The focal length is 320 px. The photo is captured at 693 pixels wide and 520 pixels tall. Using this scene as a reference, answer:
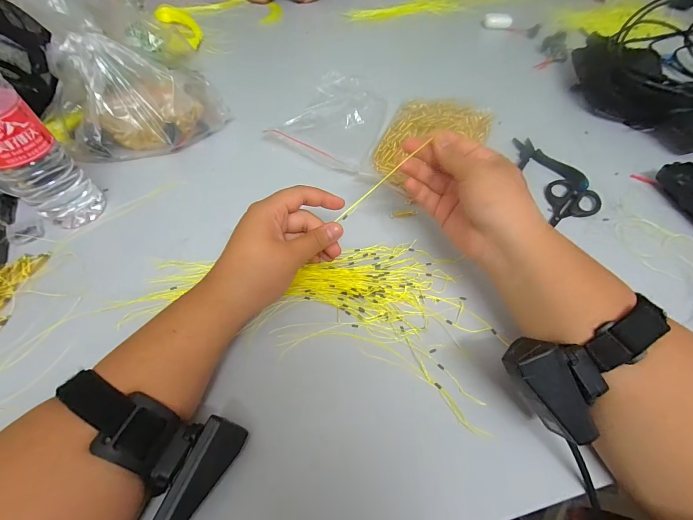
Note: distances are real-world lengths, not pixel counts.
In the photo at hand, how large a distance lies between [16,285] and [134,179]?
172mm

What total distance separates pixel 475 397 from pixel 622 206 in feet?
1.087

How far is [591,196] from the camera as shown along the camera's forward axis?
41.0 cm

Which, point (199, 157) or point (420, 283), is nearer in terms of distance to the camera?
point (420, 283)

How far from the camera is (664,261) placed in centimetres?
35.0

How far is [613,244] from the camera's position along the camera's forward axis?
369 mm

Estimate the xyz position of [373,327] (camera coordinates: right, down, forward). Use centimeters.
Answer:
(2.5, 6.3, 30.2)

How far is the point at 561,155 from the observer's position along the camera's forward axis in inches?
19.25

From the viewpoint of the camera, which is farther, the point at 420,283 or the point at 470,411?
the point at 420,283

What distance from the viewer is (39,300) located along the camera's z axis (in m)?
0.305

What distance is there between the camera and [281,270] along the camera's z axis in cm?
25.3

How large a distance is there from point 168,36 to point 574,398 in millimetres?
665

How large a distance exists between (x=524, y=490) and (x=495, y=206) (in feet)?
0.681

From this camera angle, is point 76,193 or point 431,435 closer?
point 431,435

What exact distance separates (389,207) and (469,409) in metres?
0.227

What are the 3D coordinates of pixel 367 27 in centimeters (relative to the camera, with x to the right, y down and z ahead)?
(4.8, -52.5, 72.8)

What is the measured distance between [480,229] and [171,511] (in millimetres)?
289

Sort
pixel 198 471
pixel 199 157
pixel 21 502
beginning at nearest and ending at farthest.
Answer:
pixel 21 502
pixel 198 471
pixel 199 157

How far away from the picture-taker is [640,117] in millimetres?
512

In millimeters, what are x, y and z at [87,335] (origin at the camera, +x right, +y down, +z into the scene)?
(-234, 68, 291)

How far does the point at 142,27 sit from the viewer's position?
1.556ft

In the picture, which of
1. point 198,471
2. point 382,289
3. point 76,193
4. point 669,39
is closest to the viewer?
point 198,471

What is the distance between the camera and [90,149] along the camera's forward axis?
409 millimetres
